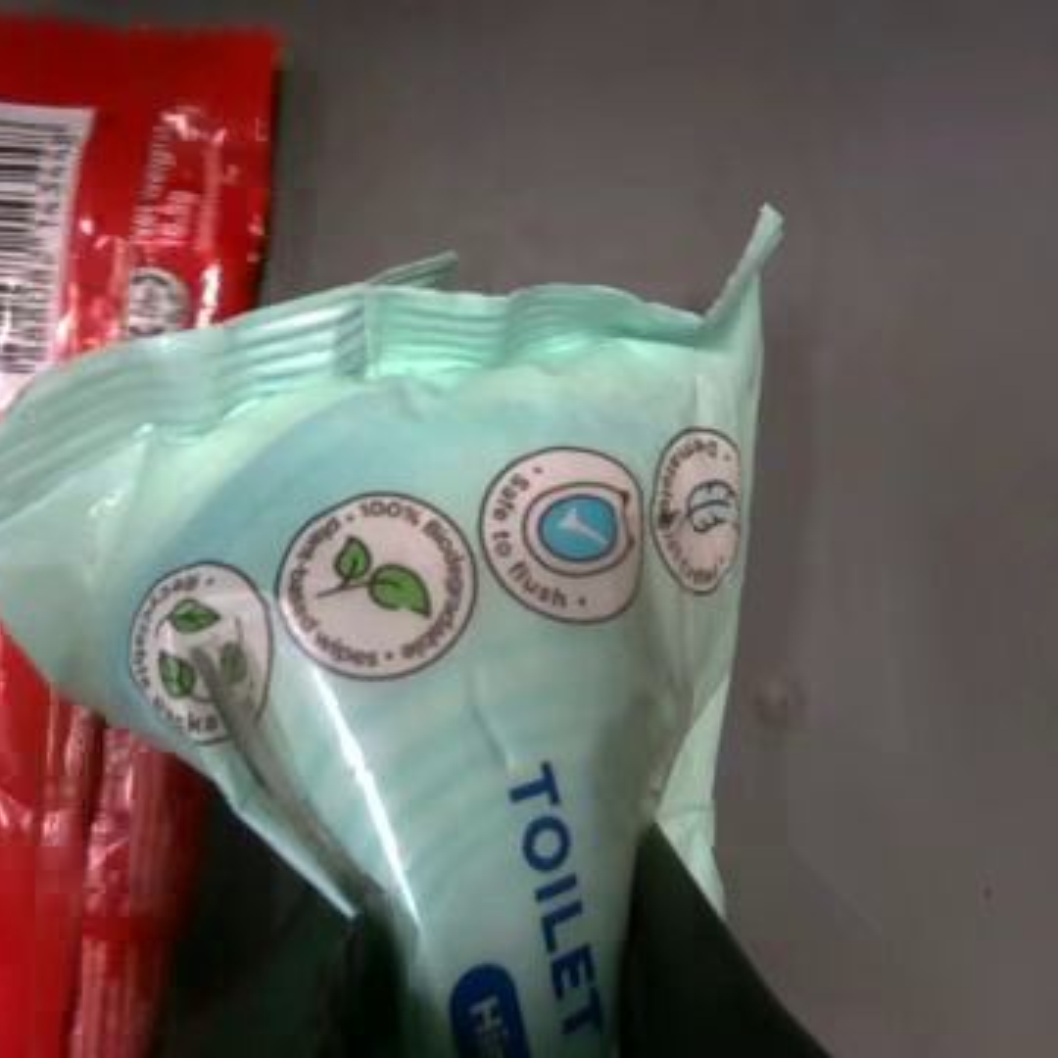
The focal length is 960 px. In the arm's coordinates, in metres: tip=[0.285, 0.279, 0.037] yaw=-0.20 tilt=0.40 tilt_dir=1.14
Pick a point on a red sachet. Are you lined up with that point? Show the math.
Red sachet: at (7, 753)
Going straight down, the gripper lands at: (498, 867)
Error right in the image ≈ -0.055 m
Error up in the image ≈ 0.007 m
Image right, in the arm's axes = (cos(yaw), sin(yaw)) = (cos(-0.20), sin(-0.20)) = (0.980, -0.199)
Image up, in the arm's axes = (-sin(yaw), cos(yaw)) = (0.199, 0.980)
Move = error right * image right + error up * image up = -0.055 * (0.980, -0.199) + 0.007 * (0.199, 0.980) = (-0.053, 0.018) m
Target = tip + move = (0.285, 0.279) + (-0.053, 0.018) = (0.232, 0.297) m
Distance to move = sqrt((-0.053)^2 + 0.018^2) = 0.056 m
Lined up (within 0.02 m)? 0.056 >= 0.02, so no
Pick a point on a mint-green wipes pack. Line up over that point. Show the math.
Mint-green wipes pack: at (445, 648)
Going straight down, the gripper lands at: (498, 867)
Error right in the image ≈ -0.006 m
Error up in the image ≈ 0.024 m
Image right, in the arm's axes = (cos(yaw), sin(yaw)) = (cos(-0.20), sin(-0.20)) = (0.980, -0.199)
Image up, in the arm's axes = (-sin(yaw), cos(yaw)) = (0.199, 0.980)
Move = error right * image right + error up * image up = -0.006 * (0.980, -0.199) + 0.024 * (0.199, 0.980) = (-0.001, 0.025) m
Target = tip + move = (0.285, 0.279) + (-0.001, 0.025) = (0.284, 0.304) m
Distance to move = sqrt((-0.001)^2 + 0.025^2) = 0.025 m
Lined up already (within 0.02 m)? 0.025 >= 0.02, so no
